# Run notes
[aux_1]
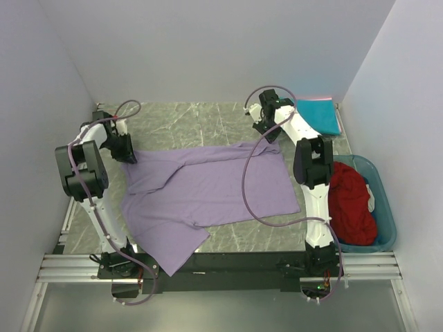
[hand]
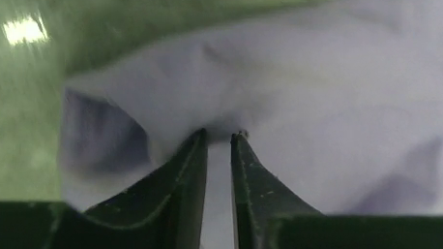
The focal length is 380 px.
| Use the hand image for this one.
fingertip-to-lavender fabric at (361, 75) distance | 6.7 centimeters |
